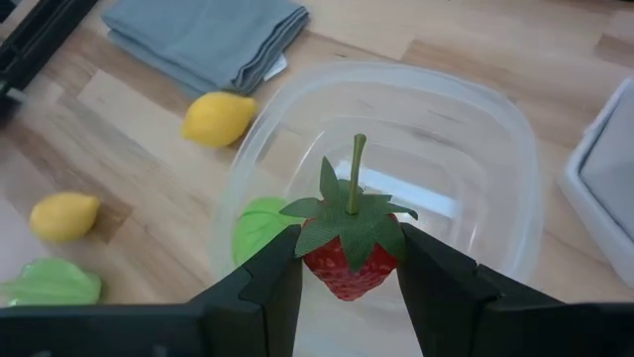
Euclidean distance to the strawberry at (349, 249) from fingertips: 2 cm
